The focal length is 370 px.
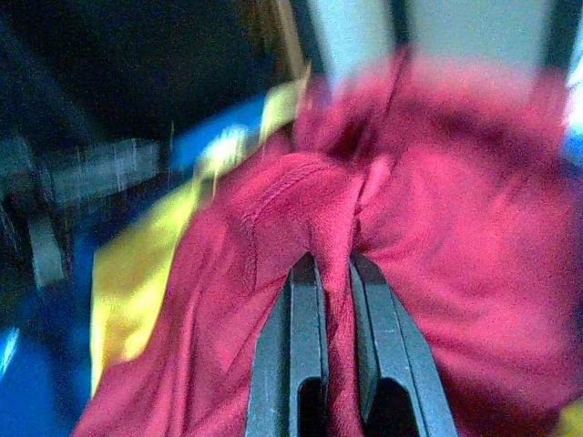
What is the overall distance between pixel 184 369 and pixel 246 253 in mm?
44

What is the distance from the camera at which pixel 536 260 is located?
11.7 centimetres

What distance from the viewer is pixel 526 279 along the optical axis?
114 mm

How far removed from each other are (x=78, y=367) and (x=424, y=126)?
0.223m

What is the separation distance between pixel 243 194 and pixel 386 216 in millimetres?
59

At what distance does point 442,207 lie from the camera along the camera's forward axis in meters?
0.133

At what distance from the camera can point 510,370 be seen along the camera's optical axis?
3.61 inches

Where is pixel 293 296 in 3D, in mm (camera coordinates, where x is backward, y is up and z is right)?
(-83, -18, 1)

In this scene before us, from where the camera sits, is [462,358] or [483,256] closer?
[462,358]

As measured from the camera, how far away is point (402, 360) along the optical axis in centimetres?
6.9

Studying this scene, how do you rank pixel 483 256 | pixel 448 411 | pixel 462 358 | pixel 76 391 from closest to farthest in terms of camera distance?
pixel 448 411, pixel 462 358, pixel 483 256, pixel 76 391

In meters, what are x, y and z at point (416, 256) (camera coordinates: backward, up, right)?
(-0.120, -0.014, 0.041)

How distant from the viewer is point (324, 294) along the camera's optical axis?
87mm

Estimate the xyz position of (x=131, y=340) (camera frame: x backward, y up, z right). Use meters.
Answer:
(-0.218, -0.075, -0.094)

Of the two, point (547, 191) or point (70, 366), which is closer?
point (547, 191)

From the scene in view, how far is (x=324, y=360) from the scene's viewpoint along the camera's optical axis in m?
0.069

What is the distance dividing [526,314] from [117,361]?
208mm

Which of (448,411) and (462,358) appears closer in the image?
(448,411)

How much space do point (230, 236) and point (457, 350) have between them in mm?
91

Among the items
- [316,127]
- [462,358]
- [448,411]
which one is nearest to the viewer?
[448,411]

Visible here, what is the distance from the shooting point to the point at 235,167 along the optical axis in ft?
0.628

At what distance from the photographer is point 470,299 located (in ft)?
0.359

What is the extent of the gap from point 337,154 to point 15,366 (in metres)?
0.195
